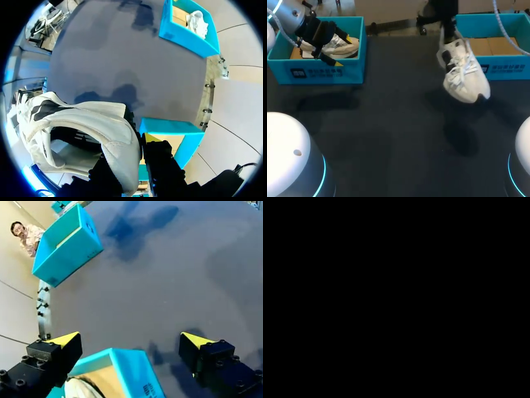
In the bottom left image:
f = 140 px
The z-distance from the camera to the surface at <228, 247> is 308 millimeters.
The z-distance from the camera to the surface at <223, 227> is 333 millimeters.
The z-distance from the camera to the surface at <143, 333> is 339 millimeters.
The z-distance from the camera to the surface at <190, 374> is 256 millimeters.
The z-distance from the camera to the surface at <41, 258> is 561 millimeters.
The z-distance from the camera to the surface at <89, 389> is 292 millimeters.
